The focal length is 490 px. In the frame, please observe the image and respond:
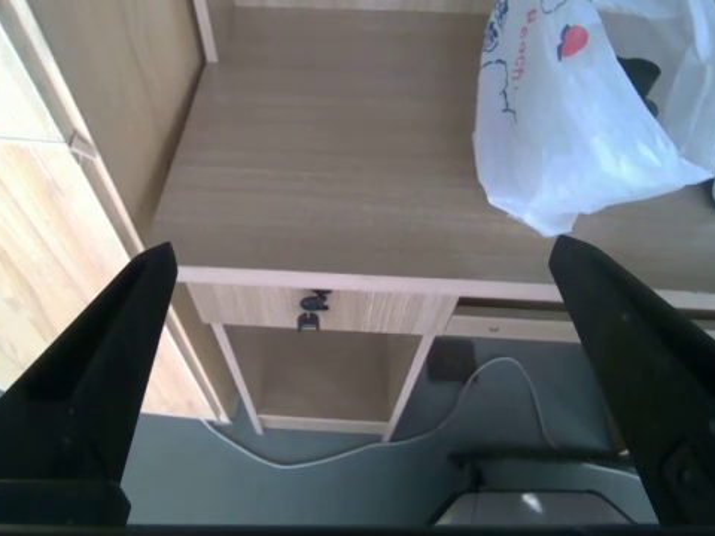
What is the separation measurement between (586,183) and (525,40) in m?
0.15

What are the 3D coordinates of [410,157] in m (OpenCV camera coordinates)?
(0.056, -0.122, 0.562)

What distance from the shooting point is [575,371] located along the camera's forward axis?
119.6 cm

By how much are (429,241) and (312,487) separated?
2.354 feet

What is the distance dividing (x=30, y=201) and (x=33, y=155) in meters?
0.07

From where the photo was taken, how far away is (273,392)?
0.98 meters

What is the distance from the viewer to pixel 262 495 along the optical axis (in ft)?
3.25

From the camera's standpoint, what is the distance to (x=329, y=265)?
0.47 m

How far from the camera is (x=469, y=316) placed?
0.56 m

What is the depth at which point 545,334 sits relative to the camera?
23.55 inches

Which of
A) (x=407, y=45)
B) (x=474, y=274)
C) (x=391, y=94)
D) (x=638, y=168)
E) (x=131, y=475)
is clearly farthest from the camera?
(x=131, y=475)

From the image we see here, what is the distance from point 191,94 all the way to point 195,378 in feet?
1.47

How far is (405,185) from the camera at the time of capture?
1.760ft

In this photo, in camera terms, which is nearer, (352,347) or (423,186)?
(423,186)

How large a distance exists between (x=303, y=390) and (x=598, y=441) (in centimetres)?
64.8

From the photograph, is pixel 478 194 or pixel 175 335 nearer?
pixel 478 194

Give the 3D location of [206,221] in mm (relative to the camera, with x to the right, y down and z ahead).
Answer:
(-153, -46, 488)

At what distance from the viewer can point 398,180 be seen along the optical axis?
0.54 metres

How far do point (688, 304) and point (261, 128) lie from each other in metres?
0.47

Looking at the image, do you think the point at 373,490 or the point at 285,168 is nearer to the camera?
the point at 285,168

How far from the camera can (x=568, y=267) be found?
126 millimetres

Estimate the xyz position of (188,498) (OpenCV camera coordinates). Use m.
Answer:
(-0.347, 0.472, 0.977)

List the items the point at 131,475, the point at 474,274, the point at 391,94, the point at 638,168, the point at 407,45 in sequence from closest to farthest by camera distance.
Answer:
the point at 638,168 < the point at 474,274 < the point at 391,94 < the point at 407,45 < the point at 131,475
